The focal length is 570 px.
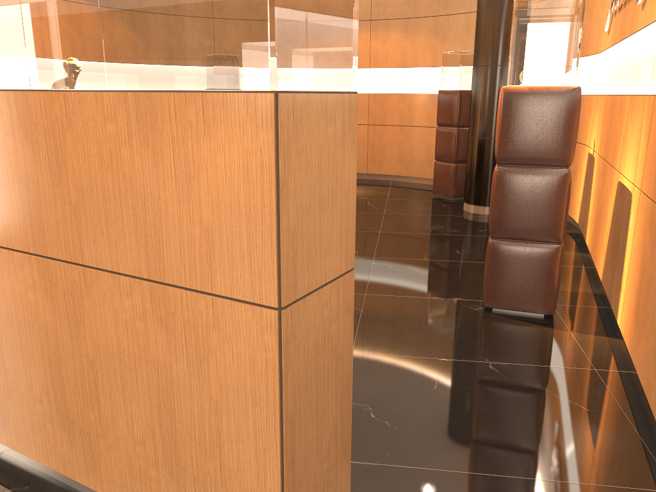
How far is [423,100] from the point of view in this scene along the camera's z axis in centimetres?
910

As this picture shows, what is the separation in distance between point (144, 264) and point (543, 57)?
285cm

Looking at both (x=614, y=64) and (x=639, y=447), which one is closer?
(x=639, y=447)

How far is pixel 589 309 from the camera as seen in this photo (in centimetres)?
397

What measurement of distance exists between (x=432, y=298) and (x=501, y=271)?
575mm

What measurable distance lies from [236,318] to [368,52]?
28.3 ft

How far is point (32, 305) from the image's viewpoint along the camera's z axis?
1.91m

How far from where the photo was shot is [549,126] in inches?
137

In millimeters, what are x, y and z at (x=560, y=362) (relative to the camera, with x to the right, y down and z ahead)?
(1301, 653, 3174)

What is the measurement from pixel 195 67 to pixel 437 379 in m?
2.17

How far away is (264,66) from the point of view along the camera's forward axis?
1261mm

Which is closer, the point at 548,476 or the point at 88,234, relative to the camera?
the point at 88,234

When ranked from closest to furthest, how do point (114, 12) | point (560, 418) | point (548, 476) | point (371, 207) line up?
point (114, 12) → point (548, 476) → point (560, 418) → point (371, 207)

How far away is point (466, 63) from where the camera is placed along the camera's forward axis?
7.55 metres

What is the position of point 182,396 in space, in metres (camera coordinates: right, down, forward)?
(-0.42, 0.43, 1.64)

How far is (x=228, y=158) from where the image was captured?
1361 millimetres

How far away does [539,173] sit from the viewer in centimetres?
357

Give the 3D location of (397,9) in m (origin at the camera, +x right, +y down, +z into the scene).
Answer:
(1.10, -3.76, 9.01)

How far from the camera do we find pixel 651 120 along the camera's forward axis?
3065 millimetres

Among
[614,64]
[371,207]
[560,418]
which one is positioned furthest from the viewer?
[371,207]

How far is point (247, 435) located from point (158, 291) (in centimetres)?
47

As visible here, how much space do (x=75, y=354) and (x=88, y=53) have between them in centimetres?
95
